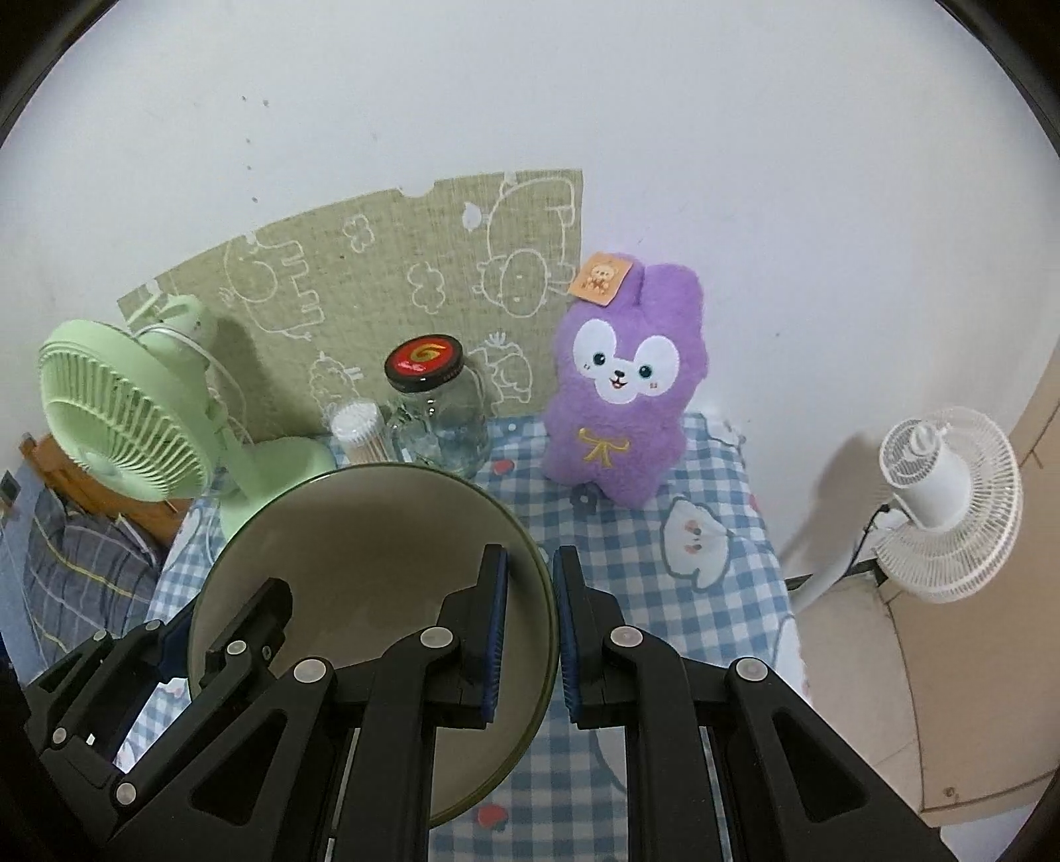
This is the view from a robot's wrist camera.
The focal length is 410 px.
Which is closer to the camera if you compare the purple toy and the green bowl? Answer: The green bowl.
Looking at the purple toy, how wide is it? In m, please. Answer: 0.119 meters.
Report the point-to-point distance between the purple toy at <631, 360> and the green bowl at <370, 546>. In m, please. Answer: 0.245 meters.
